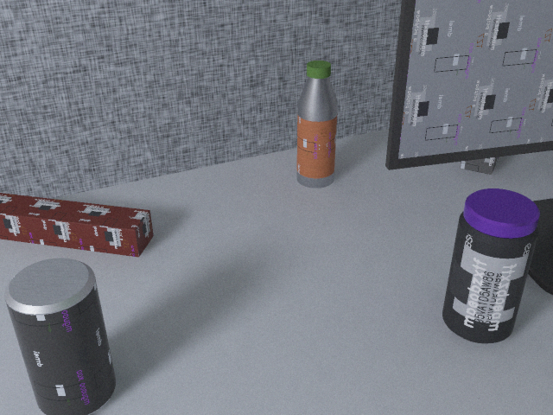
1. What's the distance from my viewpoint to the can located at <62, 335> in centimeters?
46.1 cm.
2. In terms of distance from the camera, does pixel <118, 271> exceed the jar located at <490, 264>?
Yes.
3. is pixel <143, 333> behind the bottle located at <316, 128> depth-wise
No.
